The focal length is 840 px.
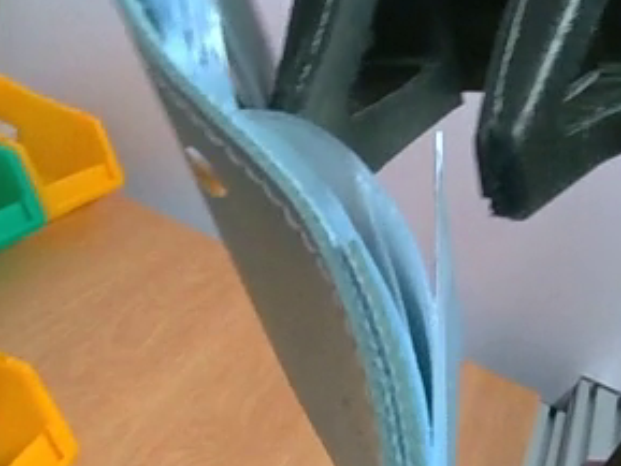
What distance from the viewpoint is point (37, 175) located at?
864 mm

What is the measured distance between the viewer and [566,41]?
0.107 meters

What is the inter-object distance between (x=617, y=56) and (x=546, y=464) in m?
0.612

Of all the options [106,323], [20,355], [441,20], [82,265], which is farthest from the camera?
[82,265]

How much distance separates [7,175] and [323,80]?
0.667 m

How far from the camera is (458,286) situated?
82.7cm

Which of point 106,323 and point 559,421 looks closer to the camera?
point 106,323

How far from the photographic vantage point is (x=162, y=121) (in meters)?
0.893

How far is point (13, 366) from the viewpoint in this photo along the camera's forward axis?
0.507 metres

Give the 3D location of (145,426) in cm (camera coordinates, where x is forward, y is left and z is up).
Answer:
(60.4, 11.5, -13.6)

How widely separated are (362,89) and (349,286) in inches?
3.12

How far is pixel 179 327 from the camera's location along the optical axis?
0.717 metres

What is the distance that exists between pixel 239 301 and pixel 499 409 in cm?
25.5

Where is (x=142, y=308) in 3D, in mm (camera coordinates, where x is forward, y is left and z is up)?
(726, 139, -64)

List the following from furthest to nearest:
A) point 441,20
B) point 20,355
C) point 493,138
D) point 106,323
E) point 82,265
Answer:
1. point 82,265
2. point 106,323
3. point 20,355
4. point 441,20
5. point 493,138

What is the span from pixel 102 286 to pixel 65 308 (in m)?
0.047

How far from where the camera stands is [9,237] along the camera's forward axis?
71.6cm

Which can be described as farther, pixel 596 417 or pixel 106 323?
pixel 596 417

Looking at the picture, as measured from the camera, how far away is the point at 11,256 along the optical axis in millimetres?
739

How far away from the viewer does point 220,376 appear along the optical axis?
2.215ft

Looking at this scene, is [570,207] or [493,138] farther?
[570,207]

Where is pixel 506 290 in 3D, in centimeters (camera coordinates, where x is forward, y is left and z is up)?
(81.4, -19.3, -5.7)

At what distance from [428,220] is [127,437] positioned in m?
0.357
